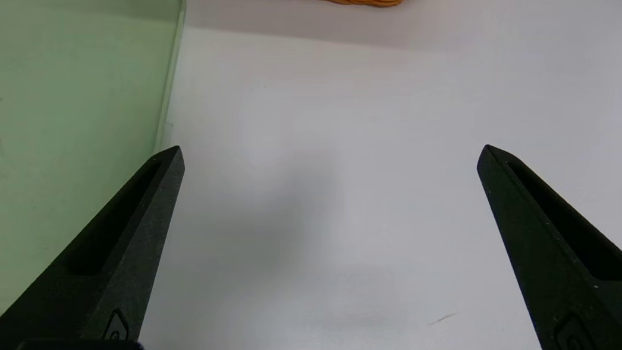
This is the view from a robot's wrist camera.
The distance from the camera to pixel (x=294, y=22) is 31.6 cm.
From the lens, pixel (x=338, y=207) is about 27.2 cm away.
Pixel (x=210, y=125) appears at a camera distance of 27.8 cm.
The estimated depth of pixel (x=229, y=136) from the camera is 27.7 cm.
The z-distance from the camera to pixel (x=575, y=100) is 33.0 cm.
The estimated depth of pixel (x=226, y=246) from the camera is 25.3 cm.
